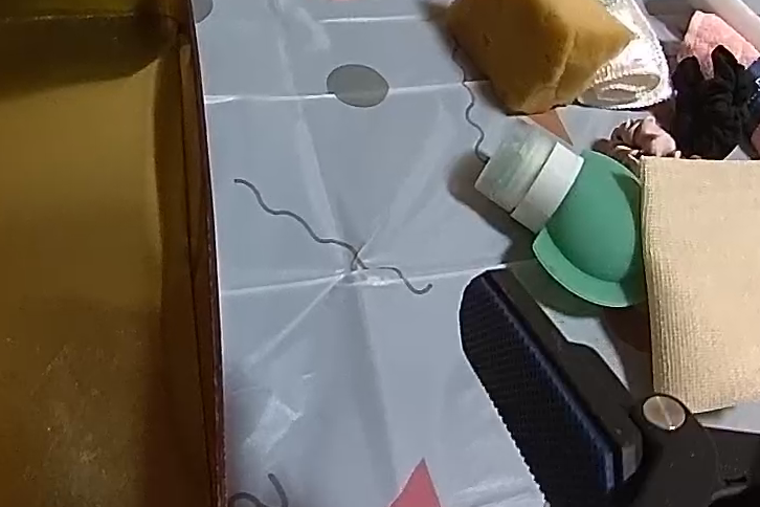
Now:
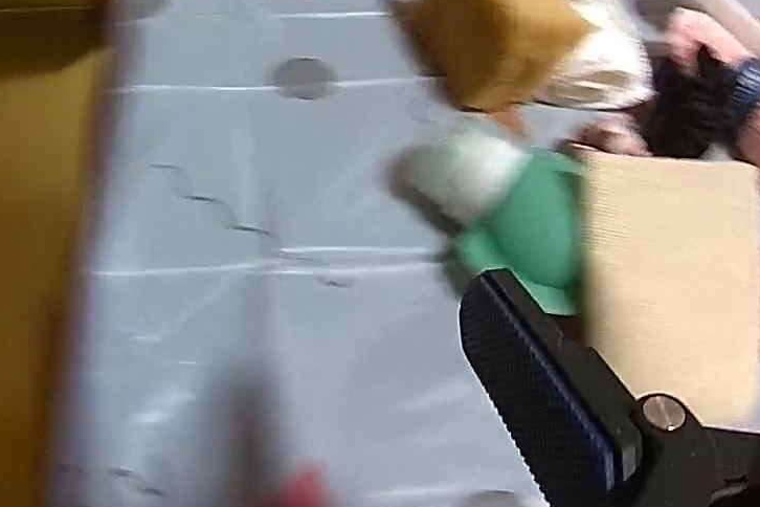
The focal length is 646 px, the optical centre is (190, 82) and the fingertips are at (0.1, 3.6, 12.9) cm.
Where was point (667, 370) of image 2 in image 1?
[717, 352]
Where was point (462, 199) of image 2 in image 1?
[528, 204]
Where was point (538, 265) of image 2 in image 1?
[598, 263]
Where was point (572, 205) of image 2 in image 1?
[628, 207]
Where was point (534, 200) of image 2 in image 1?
[590, 202]
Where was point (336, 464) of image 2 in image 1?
[443, 463]
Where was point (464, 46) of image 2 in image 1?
[507, 51]
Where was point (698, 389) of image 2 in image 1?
[743, 368]
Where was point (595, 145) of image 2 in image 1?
[639, 147]
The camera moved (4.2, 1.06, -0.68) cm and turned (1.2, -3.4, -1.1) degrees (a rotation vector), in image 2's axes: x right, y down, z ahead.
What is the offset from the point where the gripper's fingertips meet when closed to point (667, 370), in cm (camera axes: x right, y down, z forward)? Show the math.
Same point in image 1: (717, 352)
Lens distortion: too large to triangulate
Depth ≈ 14.9 cm
Right of the camera ≈ 15.3 cm
Down from the camera ≈ 9.2 cm
Offset = (right, down, depth) - fingertips = (15.3, 9.2, 14.9) - (0.1, 3.6, 12.9) = (15.2, 5.6, 2.0) cm
Between the fingers? no
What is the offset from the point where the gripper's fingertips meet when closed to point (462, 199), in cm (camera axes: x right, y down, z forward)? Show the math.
Same point in image 1: (528, 204)
Lens distortion: too large to triangulate
Depth ≈ 22.0 cm
Right of the camera ≈ 10.0 cm
Down from the camera ≈ 4.3 cm
Offset = (right, down, depth) - fingertips = (10.0, 4.3, 22.0) - (0.1, 3.6, 12.9) = (9.9, 0.7, 9.1) cm
Between the fingers? no
